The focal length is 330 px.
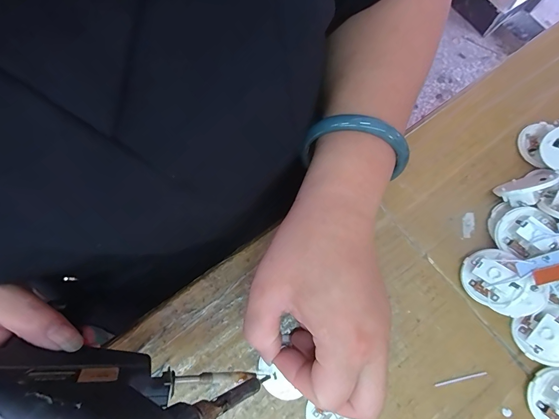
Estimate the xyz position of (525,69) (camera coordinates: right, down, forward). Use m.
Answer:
(0.216, -0.123, 0.294)

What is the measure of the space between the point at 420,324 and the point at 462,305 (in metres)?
0.034

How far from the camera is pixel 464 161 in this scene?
0.882ft

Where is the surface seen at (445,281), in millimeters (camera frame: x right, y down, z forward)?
(121, 53, 243)

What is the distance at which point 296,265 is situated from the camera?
175mm

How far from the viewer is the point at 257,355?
8.99 inches

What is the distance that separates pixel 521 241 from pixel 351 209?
13.4 centimetres

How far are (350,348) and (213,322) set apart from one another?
11.1 cm

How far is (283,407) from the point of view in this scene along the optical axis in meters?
0.219

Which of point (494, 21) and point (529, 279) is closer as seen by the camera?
point (529, 279)

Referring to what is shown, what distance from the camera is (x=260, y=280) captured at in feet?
0.611

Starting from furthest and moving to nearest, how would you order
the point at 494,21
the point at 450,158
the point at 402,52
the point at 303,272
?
the point at 494,21 → the point at 450,158 → the point at 402,52 → the point at 303,272

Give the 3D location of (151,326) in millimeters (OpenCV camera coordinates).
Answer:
(-92, 84, 233)

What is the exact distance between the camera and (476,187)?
0.262 metres

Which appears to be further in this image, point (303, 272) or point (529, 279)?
point (529, 279)

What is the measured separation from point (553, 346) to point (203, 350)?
227 millimetres

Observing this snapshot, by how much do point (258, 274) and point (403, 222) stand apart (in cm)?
12.9

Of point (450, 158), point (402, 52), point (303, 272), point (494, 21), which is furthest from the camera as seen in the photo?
point (494, 21)

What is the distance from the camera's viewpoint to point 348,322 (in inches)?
6.40

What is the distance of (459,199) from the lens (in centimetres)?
26.0

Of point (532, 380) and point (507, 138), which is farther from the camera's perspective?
point (507, 138)

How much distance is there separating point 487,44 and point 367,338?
1531 mm

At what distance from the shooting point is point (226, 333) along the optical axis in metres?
0.233
